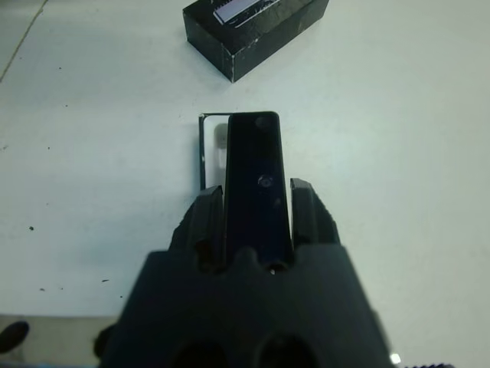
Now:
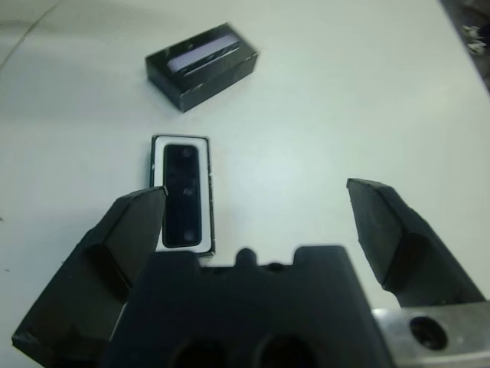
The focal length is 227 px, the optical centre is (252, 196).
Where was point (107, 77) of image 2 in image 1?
[139, 43]
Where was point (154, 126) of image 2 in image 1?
[199, 103]
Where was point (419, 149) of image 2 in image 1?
out of view
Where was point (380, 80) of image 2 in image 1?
out of view
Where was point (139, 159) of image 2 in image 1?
[184, 148]
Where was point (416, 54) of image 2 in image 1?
out of view
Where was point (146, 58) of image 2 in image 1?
[184, 10]
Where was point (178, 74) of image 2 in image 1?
[228, 27]
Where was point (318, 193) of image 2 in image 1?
[421, 183]
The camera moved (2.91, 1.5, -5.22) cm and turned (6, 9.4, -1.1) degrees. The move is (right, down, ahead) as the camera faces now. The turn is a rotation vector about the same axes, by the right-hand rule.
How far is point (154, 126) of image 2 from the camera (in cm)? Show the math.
Same point in image 1: (199, 103)
Lens distortion: small
Without the rotation = (199, 103) rotated by (-6, -9.4, 1.1) degrees = (162, 124)
Disparity in x = 162 − 154 = 8 px, too small to triangulate
Depth by eye ≈ 22.5 cm
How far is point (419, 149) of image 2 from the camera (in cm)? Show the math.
Same point in image 1: out of view, so can't triangulate
Depth by eye ≈ 31.8 cm
